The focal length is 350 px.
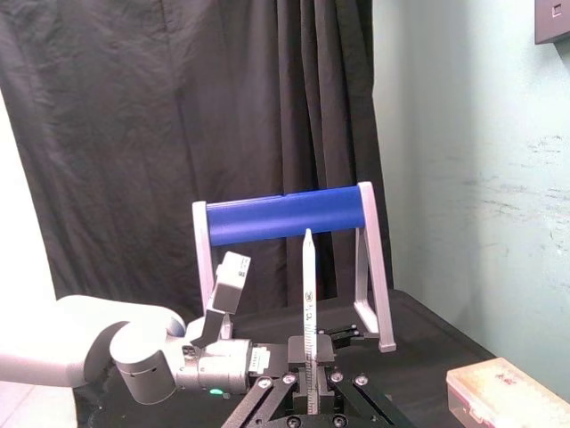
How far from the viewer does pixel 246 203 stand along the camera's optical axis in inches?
22.70

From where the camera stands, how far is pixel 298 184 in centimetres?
107.9

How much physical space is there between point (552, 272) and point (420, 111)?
0.587 m

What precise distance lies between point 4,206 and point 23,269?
24.6cm

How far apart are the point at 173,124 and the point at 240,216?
2.664 ft

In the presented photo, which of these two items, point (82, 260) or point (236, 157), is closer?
point (236, 157)

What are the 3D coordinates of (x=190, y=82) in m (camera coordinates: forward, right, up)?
(1.199, -0.338, 0.471)

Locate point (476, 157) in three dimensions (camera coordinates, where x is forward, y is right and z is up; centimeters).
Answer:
(88.7, 47.7, 15.9)

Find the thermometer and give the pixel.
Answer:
(309,304)

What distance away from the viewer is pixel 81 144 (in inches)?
51.42

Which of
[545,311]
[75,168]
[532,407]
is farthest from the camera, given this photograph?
[75,168]

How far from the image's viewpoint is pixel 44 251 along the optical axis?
1.393 m

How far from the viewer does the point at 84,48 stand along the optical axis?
4.061 ft

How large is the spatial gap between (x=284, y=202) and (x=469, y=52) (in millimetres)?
646

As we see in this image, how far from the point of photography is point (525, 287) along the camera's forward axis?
0.799 metres

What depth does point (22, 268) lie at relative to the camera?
131.8 centimetres

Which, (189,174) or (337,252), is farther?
(189,174)

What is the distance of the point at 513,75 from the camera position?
740 millimetres
